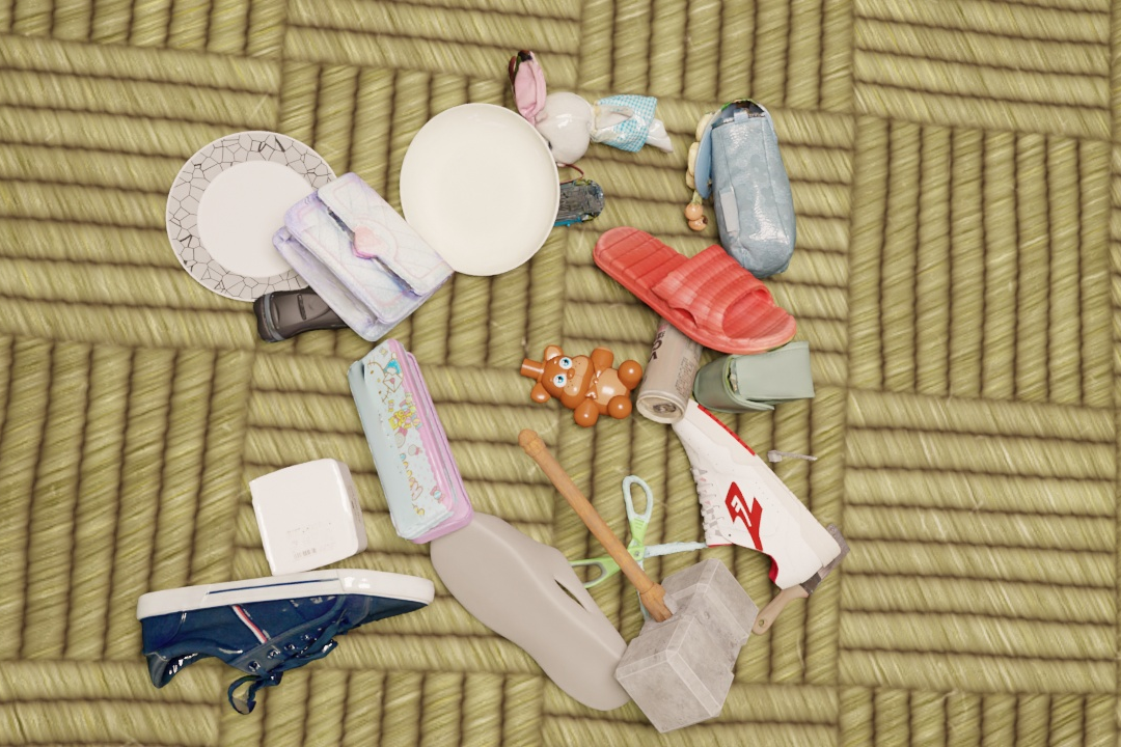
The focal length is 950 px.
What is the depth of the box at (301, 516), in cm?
100.6
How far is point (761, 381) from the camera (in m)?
0.999
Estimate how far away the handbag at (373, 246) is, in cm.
100.3
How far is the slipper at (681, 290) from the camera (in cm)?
101.0
